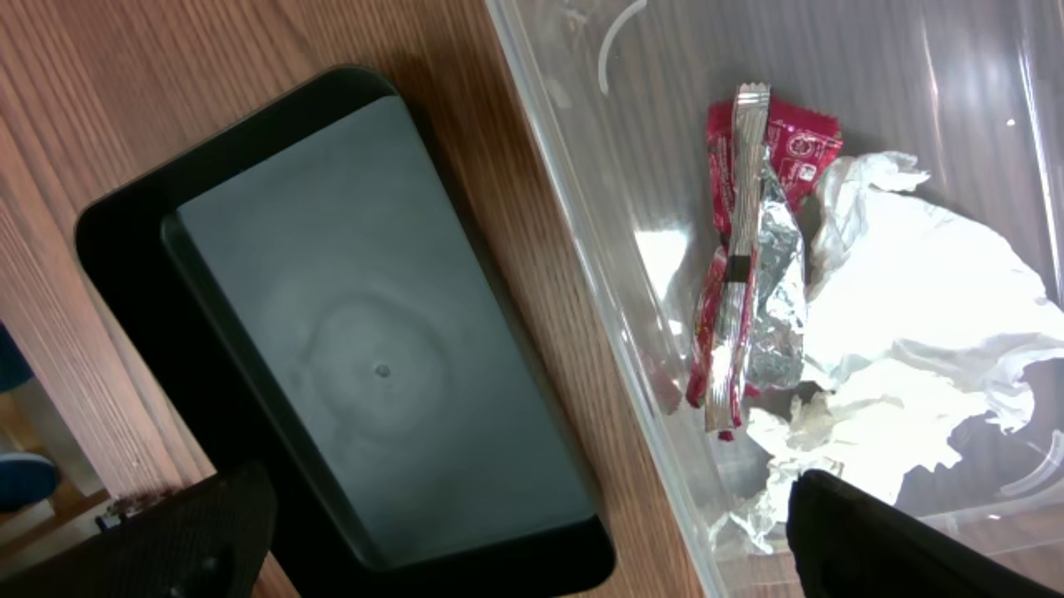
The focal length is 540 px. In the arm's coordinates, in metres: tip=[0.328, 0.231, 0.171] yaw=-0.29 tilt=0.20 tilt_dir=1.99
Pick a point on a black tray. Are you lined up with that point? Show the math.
Black tray: pixel (549, 563)
Going straight down, the gripper lands at: (578, 262)
Gap right in the image ≈ -0.011 m
Gap up in the image ≈ -0.174 m
Image right, in the arm's axes = (cos(yaw), sin(yaw)) = (cos(-0.29), sin(-0.29)) = (0.958, -0.286)
Image up, in the arm's axes = (-sin(yaw), cos(yaw)) = (0.286, 0.958)
Move = gap right · image right + gap up · image up = -0.011 · (0.958, -0.286) + (-0.174) · (0.286, 0.958) = (-0.060, -0.164) m
Target = tip + move = (0.328, 0.231) + (-0.060, -0.164) = (0.268, 0.067) m
Distance to move = √((-0.060)² + (-0.164)²) = 0.175 m
Lined up (within 0.02 m)? 0.175 ≥ 0.02, so no
